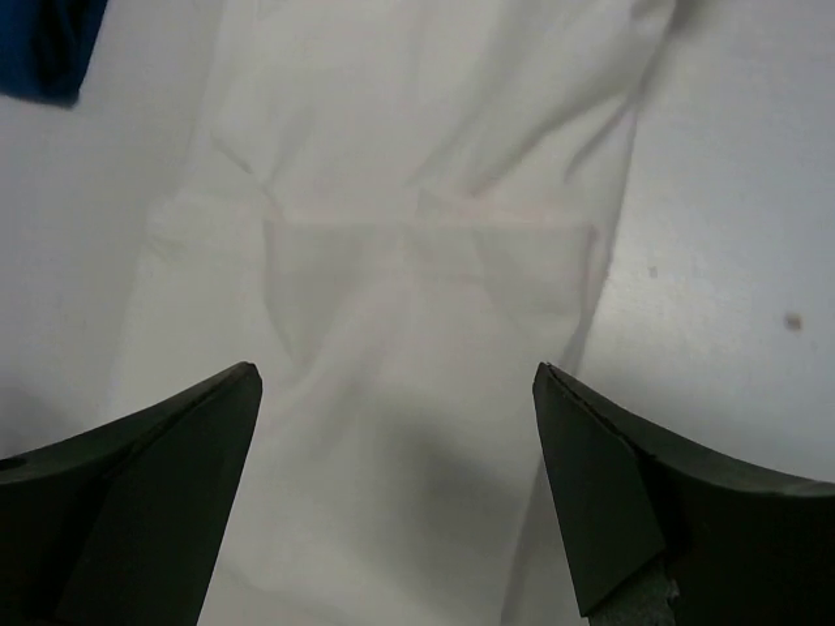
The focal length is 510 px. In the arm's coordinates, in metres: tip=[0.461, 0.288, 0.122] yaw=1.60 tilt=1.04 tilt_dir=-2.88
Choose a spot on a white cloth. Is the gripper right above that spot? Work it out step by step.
White cloth: pixel (389, 231)
Going straight down, the gripper lands at: (484, 377)
Error right in the picture ≈ -0.049 m
Error up in the picture ≈ 0.075 m
Picture right, in the arm's axes = (cos(yaw), sin(yaw)) = (cos(1.60), sin(1.60)) = (-0.029, 1.000)
Picture up, in the arm's axes = (-sin(yaw), cos(yaw)) = (-1.000, -0.029)
Move = error right × picture right + error up × picture up = -0.049 × (-0.029, 1.000) + 0.075 × (-1.000, -0.029) = (-0.074, -0.051) m
Goal = tip + move = (0.461, 0.288) + (-0.074, -0.051) = (0.387, 0.237) m
Length of the move = √((-0.074)² + (-0.051)²) = 0.090 m
Lined up (within 0.02 m)? 0.090 ≥ 0.02, so no
